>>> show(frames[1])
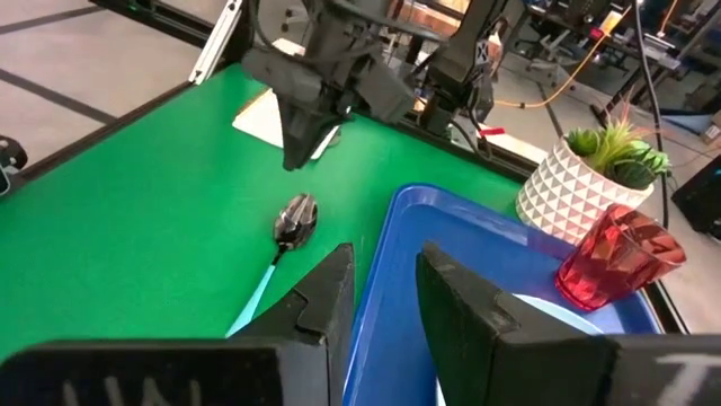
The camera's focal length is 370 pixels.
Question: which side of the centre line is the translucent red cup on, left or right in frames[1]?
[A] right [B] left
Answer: A

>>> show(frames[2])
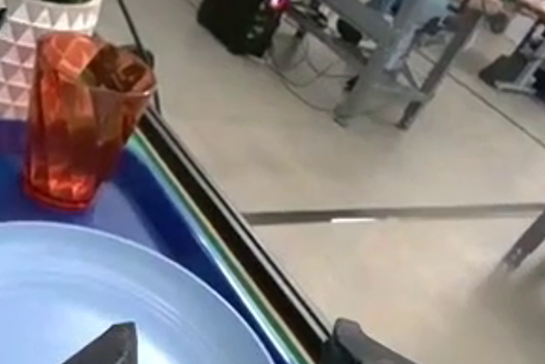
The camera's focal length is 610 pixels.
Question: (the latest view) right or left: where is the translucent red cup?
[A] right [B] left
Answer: B

